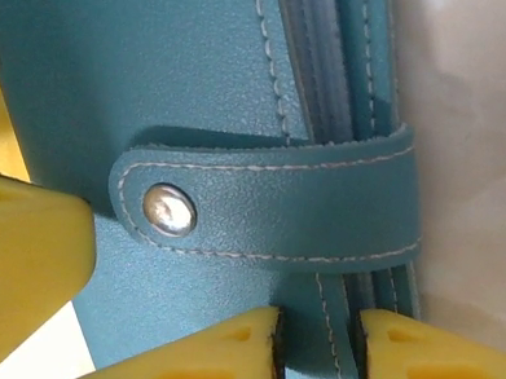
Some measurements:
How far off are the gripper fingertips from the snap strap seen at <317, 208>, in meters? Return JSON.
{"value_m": 0.030}
